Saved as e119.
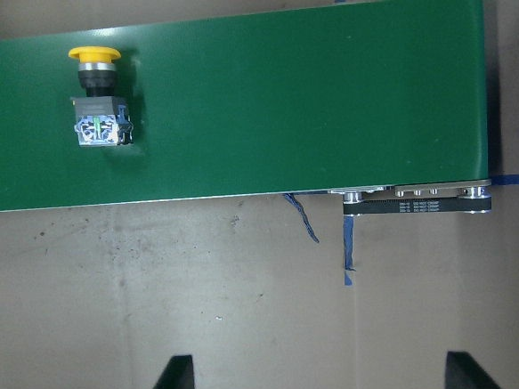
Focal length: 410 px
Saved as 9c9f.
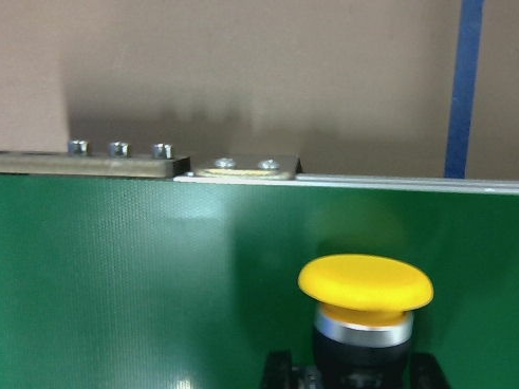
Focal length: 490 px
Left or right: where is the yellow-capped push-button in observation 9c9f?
Right

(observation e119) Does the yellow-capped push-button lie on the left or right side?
Left

